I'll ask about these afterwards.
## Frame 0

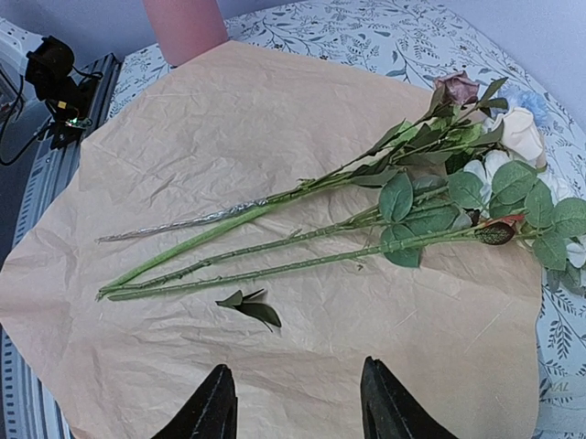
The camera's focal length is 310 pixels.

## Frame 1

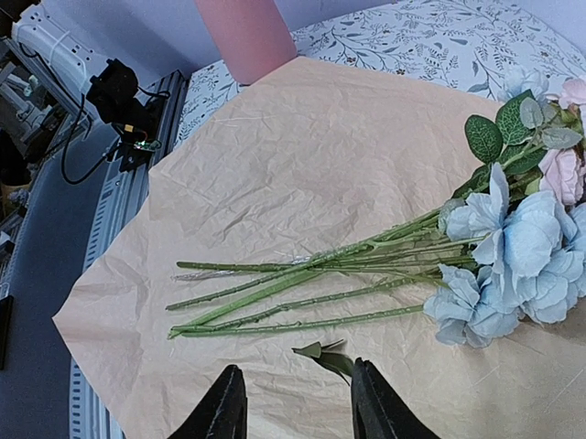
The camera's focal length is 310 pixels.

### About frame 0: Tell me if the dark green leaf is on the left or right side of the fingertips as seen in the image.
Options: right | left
right

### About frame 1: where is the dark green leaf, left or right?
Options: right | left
right

